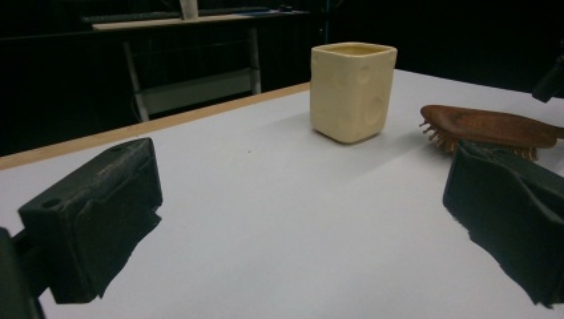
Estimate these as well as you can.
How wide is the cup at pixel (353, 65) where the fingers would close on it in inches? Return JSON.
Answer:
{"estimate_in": 3.8}
